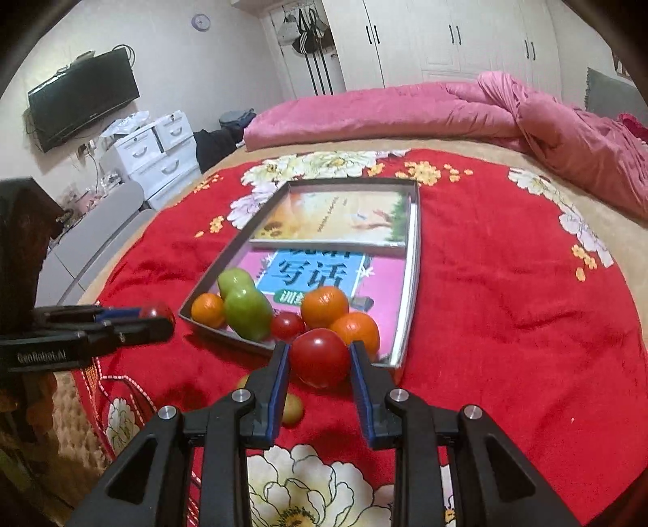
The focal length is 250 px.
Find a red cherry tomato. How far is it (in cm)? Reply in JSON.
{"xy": [320, 359], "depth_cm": 10.5}
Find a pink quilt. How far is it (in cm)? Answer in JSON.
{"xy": [426, 110], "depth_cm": 53.3}
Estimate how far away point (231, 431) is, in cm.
6.0
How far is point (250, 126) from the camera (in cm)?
75.7
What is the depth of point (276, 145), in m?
0.742
